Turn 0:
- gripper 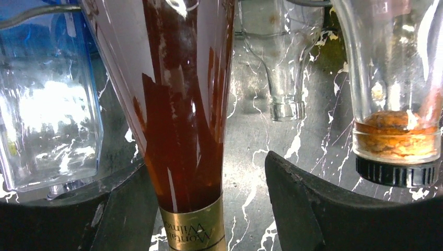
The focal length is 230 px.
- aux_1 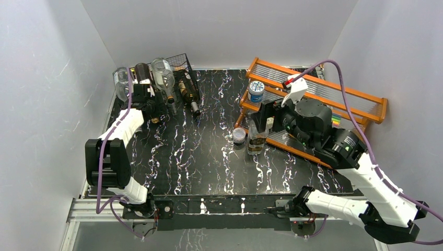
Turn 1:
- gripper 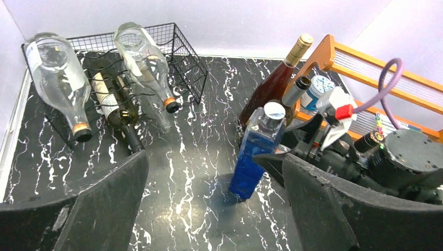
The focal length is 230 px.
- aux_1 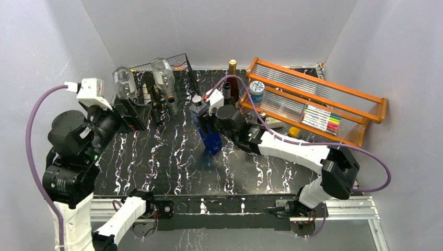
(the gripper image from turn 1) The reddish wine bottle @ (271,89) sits 44.8 centimeters from the gripper's fingertips.
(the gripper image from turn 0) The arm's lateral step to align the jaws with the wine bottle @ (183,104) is 1.0 centimeters to the left.
